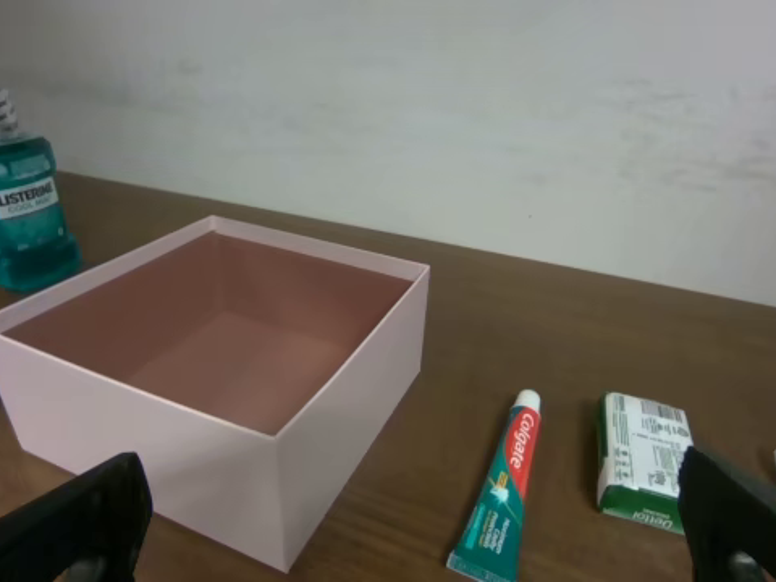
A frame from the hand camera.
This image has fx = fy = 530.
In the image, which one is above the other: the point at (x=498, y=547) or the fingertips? The fingertips
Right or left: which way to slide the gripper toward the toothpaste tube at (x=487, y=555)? Right
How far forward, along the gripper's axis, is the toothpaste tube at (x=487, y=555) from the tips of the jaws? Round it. About 4 inches
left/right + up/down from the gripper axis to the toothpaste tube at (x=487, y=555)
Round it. 2 inches to the right / 6 inches down
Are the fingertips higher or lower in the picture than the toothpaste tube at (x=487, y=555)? Higher
